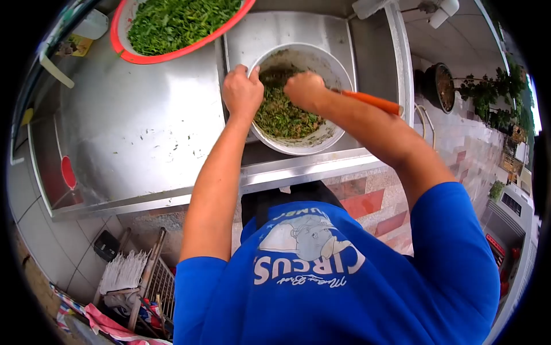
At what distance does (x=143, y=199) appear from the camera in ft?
1.55

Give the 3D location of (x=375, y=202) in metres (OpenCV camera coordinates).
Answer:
(1.089, 0.303, 1.745)

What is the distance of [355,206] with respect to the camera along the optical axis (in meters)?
1.64

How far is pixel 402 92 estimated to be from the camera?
0.48m

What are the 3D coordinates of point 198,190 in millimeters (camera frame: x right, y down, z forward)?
(-135, 25, 280)

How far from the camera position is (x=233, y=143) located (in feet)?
1.06

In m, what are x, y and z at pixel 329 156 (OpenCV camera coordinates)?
(0.160, -0.058, 0.527)

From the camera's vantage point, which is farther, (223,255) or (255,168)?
(255,168)

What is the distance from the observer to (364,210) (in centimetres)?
176.0

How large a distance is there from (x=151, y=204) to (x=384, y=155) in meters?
0.66

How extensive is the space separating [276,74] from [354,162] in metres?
0.45

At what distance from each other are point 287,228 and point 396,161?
0.20 m

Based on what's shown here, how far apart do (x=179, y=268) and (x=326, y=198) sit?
50.5cm

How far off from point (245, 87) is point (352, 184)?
1474 millimetres

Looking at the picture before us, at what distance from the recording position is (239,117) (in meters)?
0.34

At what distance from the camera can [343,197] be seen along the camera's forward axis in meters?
1.61

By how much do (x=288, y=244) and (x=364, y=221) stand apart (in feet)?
6.17

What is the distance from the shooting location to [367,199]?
166.5 centimetres

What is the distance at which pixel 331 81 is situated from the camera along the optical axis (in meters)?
0.48
